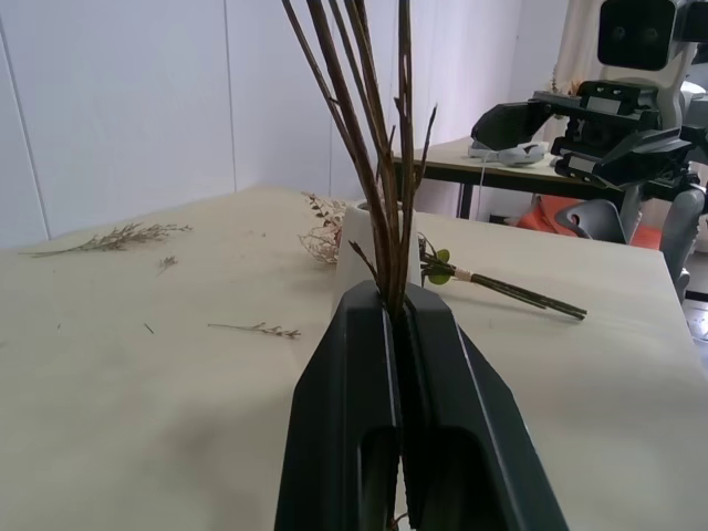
### I'd like the distance from the camera to the rose bouquet near (503, 291). [m]
0.471

### Which sits closer to the camera, the surface at (222, 27) or the surface at (431, 257), in this frame?
surface at (431, 257)

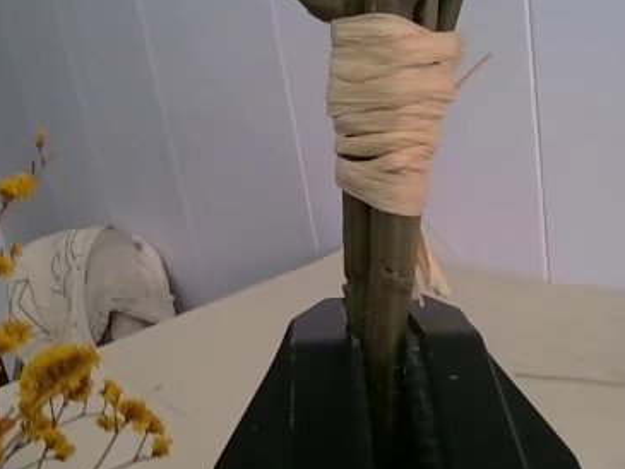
### I'd like the distance from the camera to the surface at (358, 100). [m]
0.074

### Which sits closer to the camera, the surface at (348, 19) or the surface at (574, 67), in this frame?
surface at (348, 19)

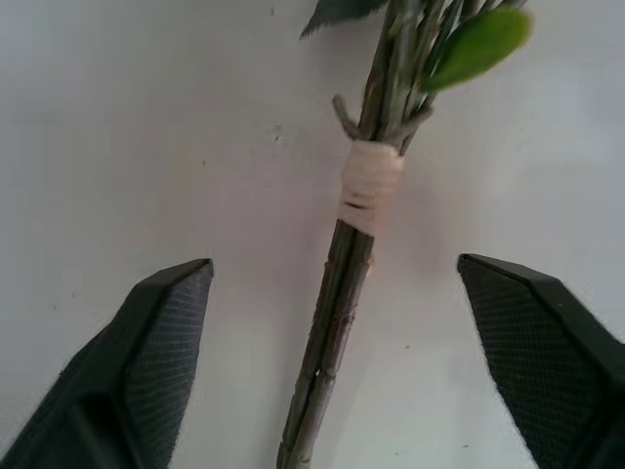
### I'd like the distance from the camera to the pale tape binding near (369, 188). [m]
0.100

### Which sits closer to the camera, the surface at (601, 450) or the surface at (480, 299), in this frame?
surface at (601, 450)

